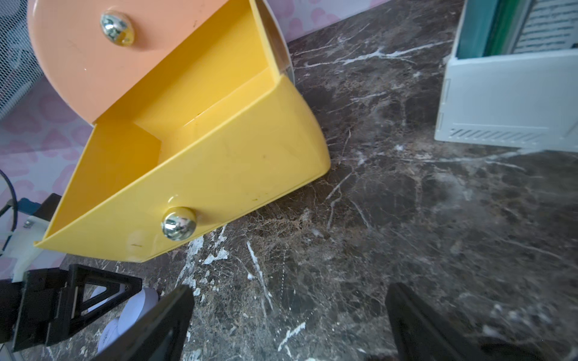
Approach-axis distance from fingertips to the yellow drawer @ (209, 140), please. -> ~40 mm
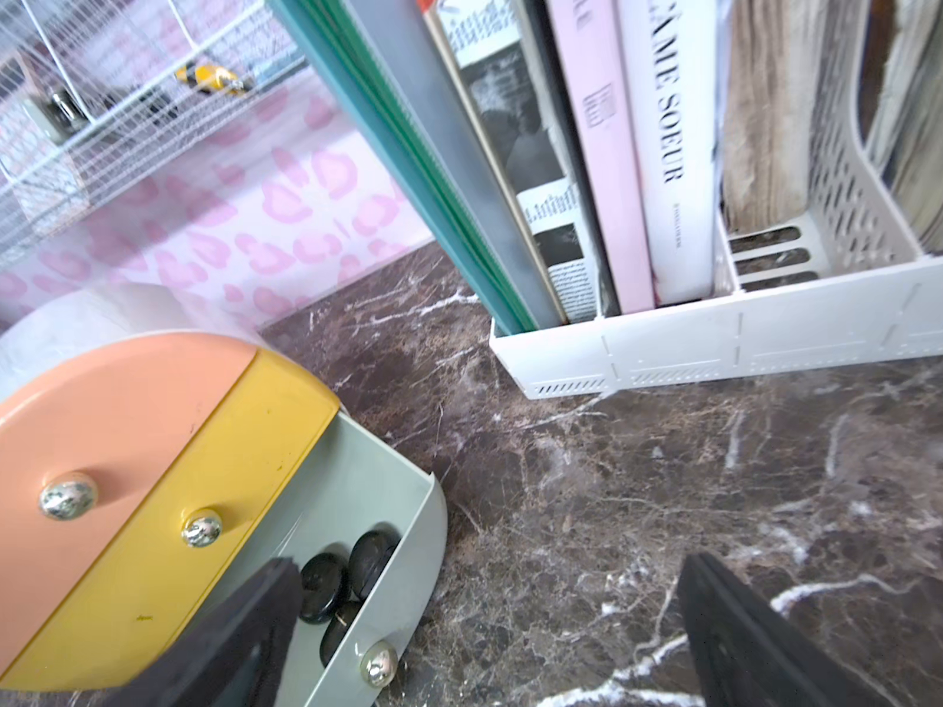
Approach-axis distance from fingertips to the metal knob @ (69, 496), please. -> ~91 mm
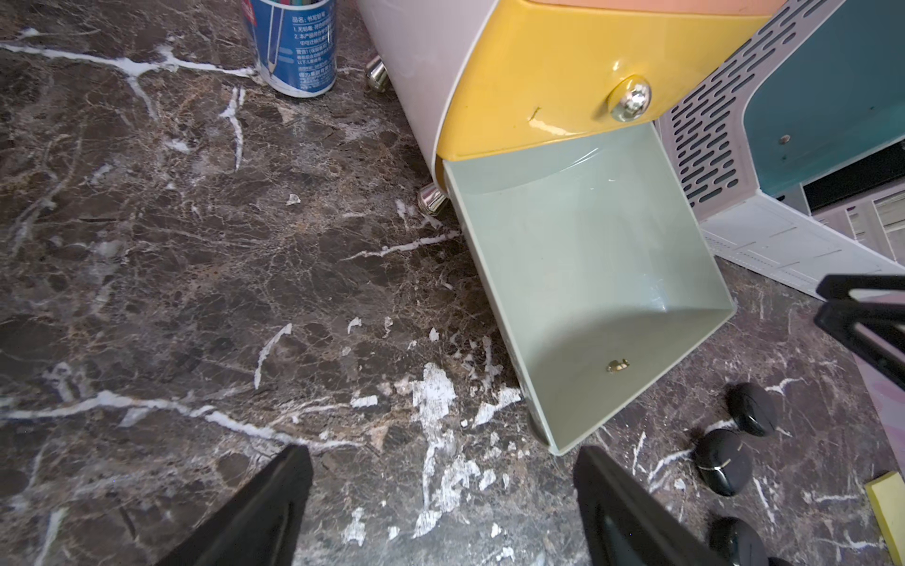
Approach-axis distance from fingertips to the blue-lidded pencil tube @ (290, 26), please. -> ~203 mm
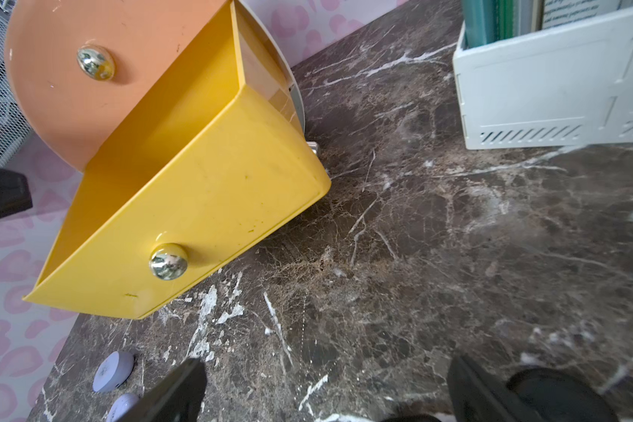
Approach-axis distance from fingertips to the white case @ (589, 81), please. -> ~108 mm
